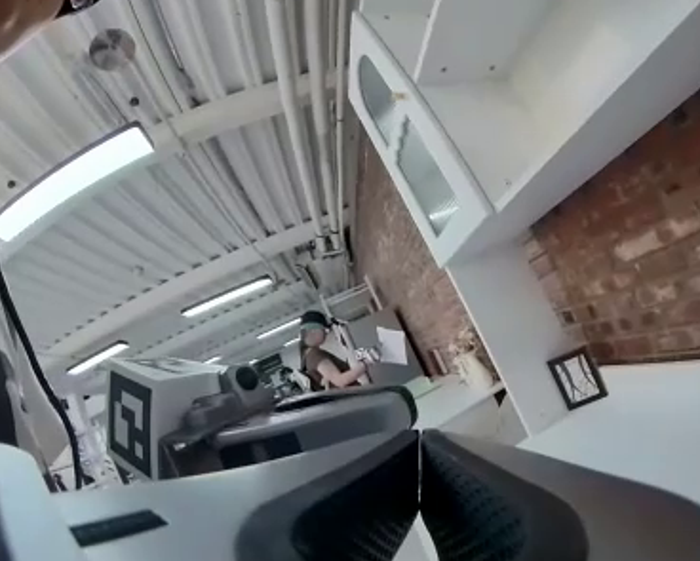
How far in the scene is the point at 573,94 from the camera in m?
0.39

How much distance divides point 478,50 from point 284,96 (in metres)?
1.31

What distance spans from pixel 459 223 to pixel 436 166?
0.14m

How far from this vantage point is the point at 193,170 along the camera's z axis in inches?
86.40

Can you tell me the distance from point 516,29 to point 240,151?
2261 millimetres

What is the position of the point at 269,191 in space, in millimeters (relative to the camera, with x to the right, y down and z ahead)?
(-820, -881, 2881)

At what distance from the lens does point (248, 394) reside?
0.18 meters

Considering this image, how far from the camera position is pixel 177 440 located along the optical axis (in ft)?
0.43

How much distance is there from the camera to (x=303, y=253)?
160.97 inches

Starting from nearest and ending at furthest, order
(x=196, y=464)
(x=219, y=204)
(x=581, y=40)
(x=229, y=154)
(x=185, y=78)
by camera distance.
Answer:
(x=196, y=464) < (x=581, y=40) < (x=185, y=78) < (x=229, y=154) < (x=219, y=204)

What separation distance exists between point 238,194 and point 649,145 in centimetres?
291.2

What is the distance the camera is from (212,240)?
3.23 m

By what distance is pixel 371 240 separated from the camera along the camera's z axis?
9.246 feet

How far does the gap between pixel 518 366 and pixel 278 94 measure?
2.00 metres

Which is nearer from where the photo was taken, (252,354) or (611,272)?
(611,272)

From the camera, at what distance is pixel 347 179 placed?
2484mm

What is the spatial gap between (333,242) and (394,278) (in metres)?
1.34

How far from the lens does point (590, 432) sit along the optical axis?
445 mm

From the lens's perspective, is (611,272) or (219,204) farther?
(219,204)

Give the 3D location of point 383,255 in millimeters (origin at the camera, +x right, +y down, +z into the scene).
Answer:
(295, -226, 2607)

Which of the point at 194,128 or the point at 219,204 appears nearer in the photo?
the point at 194,128

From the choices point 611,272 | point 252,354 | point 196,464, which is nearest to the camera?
point 196,464

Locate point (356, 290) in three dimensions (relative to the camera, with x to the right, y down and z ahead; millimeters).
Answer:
(81, 122, 3774)
